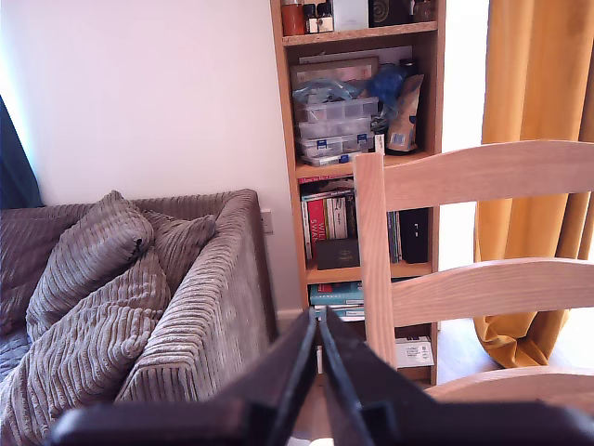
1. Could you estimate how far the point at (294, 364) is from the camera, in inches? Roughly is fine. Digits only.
4
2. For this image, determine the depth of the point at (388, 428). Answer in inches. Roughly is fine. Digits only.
2
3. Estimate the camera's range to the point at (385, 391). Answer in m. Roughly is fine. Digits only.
0.08
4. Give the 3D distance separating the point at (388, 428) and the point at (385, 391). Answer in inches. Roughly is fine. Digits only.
1
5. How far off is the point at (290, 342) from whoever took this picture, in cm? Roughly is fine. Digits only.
11
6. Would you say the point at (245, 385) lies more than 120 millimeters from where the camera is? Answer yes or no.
No.
